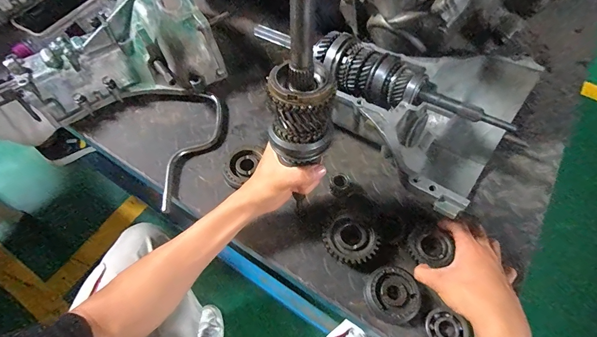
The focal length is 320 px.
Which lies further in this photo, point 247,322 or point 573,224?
point 573,224

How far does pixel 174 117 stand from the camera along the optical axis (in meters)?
0.592

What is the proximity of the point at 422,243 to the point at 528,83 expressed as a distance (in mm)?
290

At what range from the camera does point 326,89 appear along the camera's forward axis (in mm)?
300

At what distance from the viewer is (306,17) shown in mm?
268

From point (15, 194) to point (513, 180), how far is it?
1.831 m

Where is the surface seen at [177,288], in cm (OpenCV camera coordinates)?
(-15.7, 15.6, 41.4)

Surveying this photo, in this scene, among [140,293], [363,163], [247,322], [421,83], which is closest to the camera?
[140,293]

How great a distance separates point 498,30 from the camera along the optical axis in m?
0.486

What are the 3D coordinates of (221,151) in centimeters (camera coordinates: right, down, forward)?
(-13.2, -2.9, 55.3)

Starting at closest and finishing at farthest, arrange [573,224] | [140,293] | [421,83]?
[140,293] → [421,83] → [573,224]

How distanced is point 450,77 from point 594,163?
1.662 m

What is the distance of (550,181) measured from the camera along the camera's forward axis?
0.537 m

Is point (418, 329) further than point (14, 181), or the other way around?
point (14, 181)

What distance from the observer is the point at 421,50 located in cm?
53.4

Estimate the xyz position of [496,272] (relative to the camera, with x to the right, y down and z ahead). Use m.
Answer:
(0.212, 0.112, 0.347)

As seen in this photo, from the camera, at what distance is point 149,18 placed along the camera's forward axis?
20.88 inches

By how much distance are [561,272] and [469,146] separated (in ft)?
4.951

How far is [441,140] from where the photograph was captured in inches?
21.92

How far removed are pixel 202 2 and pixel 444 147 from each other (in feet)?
1.964

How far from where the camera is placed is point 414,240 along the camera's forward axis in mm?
458

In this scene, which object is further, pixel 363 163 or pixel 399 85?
pixel 363 163

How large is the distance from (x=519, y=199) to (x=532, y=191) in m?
0.026
